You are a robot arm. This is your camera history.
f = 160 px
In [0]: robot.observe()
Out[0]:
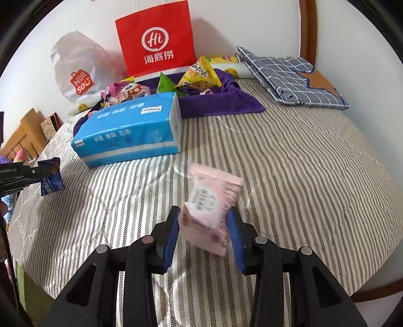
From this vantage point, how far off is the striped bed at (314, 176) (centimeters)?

15.2 centimeters

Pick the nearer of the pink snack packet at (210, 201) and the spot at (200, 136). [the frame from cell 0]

The pink snack packet at (210, 201)

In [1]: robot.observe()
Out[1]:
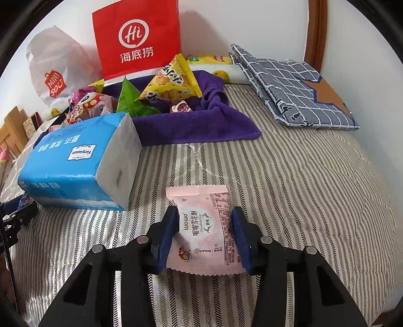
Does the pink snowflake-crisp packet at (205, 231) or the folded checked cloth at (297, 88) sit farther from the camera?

The folded checked cloth

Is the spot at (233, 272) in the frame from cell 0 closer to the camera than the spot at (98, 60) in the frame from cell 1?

Yes

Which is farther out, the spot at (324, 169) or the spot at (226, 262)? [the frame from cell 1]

The spot at (324, 169)

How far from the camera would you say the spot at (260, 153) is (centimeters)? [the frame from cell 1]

17.0 centimeters

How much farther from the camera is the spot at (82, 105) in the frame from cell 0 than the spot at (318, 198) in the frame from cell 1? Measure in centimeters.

23.8 centimeters

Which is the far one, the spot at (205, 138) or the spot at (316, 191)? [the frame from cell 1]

The spot at (205, 138)

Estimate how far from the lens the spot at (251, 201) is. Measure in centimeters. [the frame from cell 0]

14.3 centimeters

